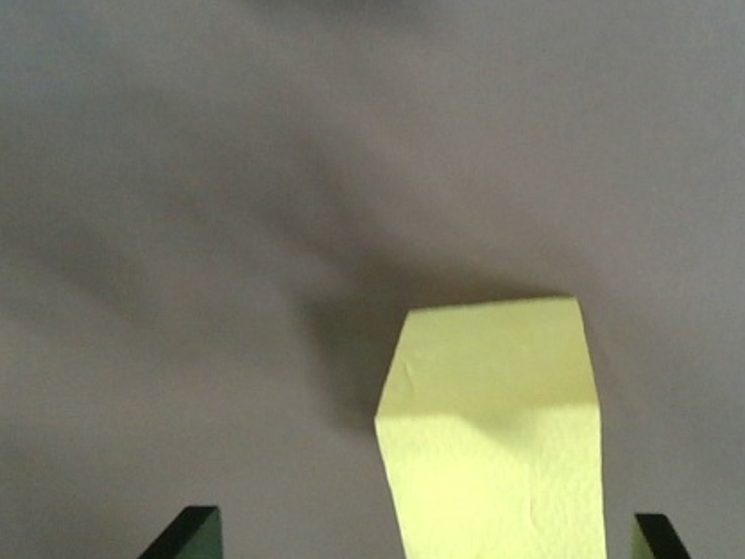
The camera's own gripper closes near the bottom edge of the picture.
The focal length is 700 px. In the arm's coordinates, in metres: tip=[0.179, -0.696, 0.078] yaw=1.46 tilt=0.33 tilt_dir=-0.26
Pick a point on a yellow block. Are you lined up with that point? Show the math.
Yellow block: at (488, 421)
Going straight down, the gripper lands at: (434, 497)
Error right in the picture ~ 0.013 m
Error up in the picture ~ 0.024 m
Picture right, in the arm's axes = (cos(yaw), sin(yaw)) = (cos(1.46), sin(1.46)) = (0.111, 0.994)
Picture up, in the arm's axes = (-sin(yaw), cos(yaw)) = (-0.994, 0.111)
Move = error right * picture right + error up * picture up = 0.013 * (0.111, 0.994) + 0.024 * (-0.994, 0.111) = (-0.022, 0.016) m
Goal = tip + move = (0.179, -0.696) + (-0.022, 0.016) = (0.157, -0.680) m
Length of the move = sqrt((-0.022)**2 + 0.016**2) = 0.027 m
Lined up (within 0.02 m)? 0.027 >= 0.02, so no
